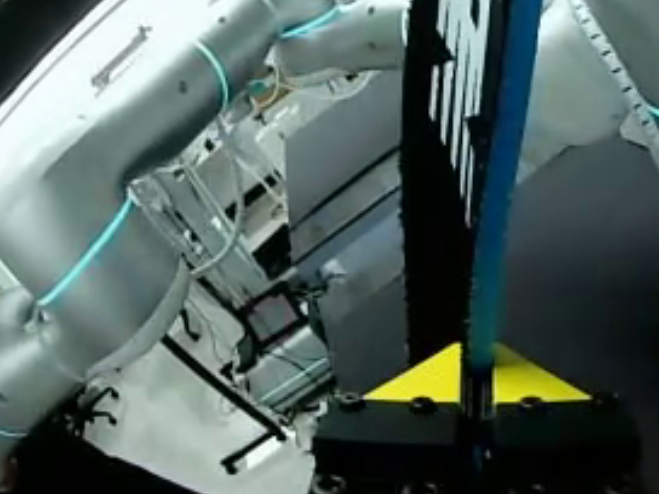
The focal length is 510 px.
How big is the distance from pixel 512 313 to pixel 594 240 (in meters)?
0.17

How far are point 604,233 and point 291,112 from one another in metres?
3.84

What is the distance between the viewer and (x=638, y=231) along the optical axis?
63.3 cm

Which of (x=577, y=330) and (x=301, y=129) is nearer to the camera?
(x=577, y=330)

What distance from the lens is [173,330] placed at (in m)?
3.91

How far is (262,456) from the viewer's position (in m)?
2.26

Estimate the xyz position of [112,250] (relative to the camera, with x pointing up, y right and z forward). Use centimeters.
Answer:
(-0.8, -15.8, 34.5)

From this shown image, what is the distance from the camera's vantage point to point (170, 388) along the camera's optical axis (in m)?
3.51

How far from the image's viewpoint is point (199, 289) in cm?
236.3

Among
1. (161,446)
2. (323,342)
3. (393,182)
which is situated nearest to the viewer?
(393,182)

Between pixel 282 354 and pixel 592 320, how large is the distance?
1.60 metres

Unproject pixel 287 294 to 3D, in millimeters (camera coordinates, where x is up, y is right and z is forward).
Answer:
(-191, -175, 2055)

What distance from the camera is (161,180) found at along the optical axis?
203.1cm

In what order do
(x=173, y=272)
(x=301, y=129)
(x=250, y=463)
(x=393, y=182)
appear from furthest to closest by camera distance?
(x=301, y=129)
(x=250, y=463)
(x=393, y=182)
(x=173, y=272)

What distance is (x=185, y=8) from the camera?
4298 millimetres

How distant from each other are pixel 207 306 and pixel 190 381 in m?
1.19

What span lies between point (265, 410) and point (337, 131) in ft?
4.20

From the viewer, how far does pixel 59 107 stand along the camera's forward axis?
15.020 ft

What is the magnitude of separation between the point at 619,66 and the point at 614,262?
1.525ft

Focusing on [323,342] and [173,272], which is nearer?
[173,272]

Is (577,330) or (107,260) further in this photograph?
(577,330)

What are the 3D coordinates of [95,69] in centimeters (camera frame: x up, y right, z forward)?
(67.5, -103.7, 191.5)

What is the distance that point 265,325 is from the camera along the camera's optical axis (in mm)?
2096
